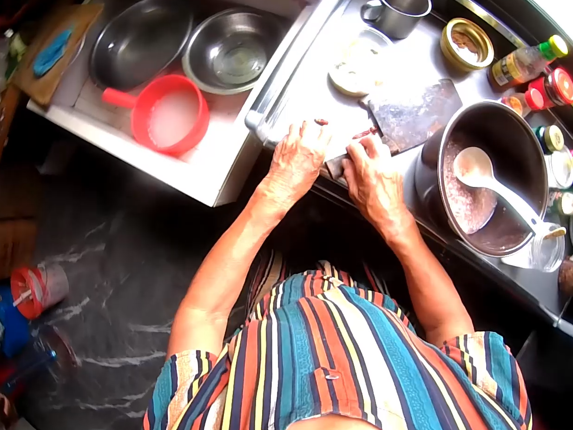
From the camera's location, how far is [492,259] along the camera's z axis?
444 mm

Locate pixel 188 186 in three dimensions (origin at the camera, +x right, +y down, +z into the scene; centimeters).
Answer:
(-20.0, -6.0, 56.1)

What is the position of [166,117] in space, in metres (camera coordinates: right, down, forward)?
(-0.325, -0.268, 0.696)

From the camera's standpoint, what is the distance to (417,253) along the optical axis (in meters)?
0.35

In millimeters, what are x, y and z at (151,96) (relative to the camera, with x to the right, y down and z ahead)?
(-354, -317, 649)

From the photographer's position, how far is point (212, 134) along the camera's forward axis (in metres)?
0.72

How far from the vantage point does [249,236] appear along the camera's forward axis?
357 mm

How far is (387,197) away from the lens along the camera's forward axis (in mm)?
357

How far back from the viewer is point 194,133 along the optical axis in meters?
0.65

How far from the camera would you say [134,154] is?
59.2cm

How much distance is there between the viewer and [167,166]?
2.026 feet

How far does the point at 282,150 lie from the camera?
0.38m
